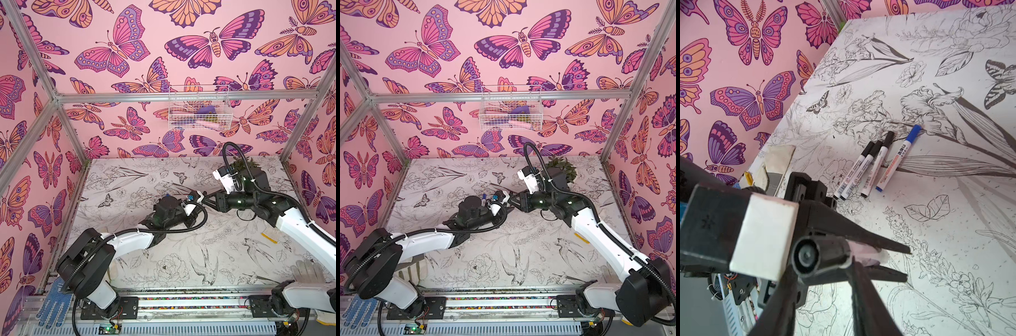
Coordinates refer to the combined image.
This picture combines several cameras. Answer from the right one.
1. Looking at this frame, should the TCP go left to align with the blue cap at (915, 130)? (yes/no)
no
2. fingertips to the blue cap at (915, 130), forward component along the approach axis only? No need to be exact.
28 centimeters
